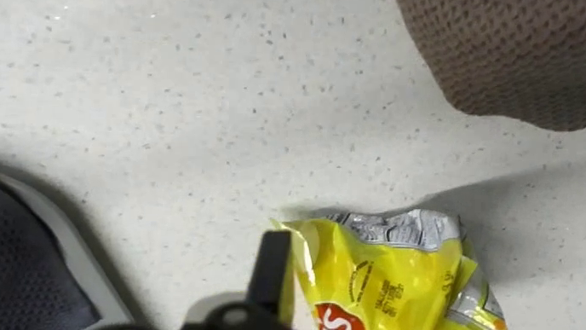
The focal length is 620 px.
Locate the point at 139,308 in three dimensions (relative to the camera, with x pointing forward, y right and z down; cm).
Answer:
(42.3, -10.2, 9.6)

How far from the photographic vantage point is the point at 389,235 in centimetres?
34.1

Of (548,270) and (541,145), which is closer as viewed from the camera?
(541,145)

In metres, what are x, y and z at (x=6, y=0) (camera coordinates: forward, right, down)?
(0.314, -0.137, -0.079)

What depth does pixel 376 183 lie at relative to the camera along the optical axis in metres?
0.362

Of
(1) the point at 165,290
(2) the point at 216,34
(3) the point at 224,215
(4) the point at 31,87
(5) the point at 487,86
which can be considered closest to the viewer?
(5) the point at 487,86

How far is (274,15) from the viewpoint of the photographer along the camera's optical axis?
0.311 metres

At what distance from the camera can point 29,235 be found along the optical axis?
0.360m

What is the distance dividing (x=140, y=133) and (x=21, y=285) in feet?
0.401

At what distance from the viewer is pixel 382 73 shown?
1.066ft

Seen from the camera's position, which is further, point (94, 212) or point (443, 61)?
point (94, 212)

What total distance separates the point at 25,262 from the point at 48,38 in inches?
5.16

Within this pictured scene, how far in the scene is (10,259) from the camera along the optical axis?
0.355 metres

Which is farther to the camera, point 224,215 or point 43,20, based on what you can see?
point 224,215

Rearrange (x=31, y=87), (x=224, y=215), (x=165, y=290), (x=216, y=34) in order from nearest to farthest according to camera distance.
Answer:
(x=216, y=34), (x=31, y=87), (x=224, y=215), (x=165, y=290)

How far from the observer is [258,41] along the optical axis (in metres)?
0.318

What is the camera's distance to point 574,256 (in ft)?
1.269

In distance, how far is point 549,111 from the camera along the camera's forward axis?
25.7cm

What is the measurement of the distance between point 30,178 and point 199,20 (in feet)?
0.465

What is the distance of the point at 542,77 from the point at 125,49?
0.668 feet

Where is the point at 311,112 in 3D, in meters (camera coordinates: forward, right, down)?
(0.339, 0.010, -0.028)

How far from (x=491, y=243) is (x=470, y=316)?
88mm

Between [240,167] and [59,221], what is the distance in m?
0.107
